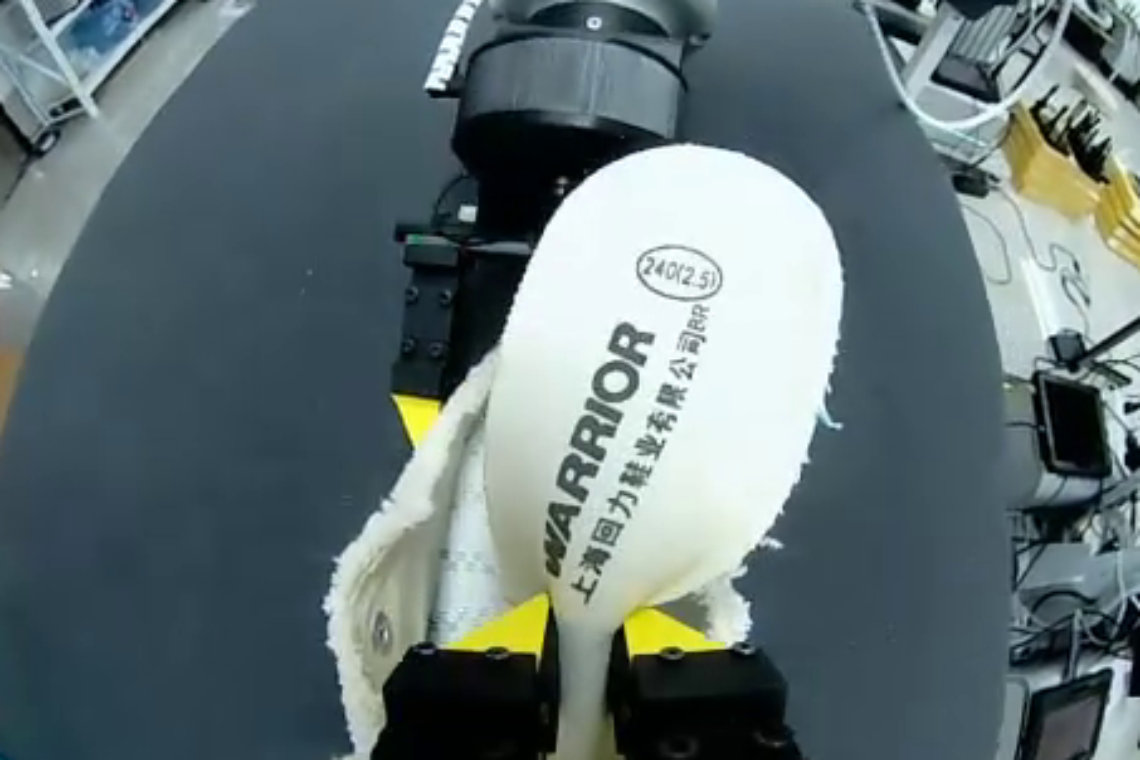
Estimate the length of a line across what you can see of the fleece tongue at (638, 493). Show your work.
Real size ≈ 5.7 cm
Edges: (486, 442), (763, 535)
Size in pixels = sqrt((763 - 486)^2 + (535 - 442)^2) = 292 px
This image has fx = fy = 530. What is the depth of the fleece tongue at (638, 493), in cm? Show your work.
Distance from the camera = focal length * real size / size in pixels = 530 * 5.7 / 292 = 10.3 cm
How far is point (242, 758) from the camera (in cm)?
17.3
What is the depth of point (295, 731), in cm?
18.2
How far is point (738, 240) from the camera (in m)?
0.093
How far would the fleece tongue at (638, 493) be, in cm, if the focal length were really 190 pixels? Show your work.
Distance from the camera = focal length * real size / size in pixels = 190 * 5.7 / 292 = 3.7 cm
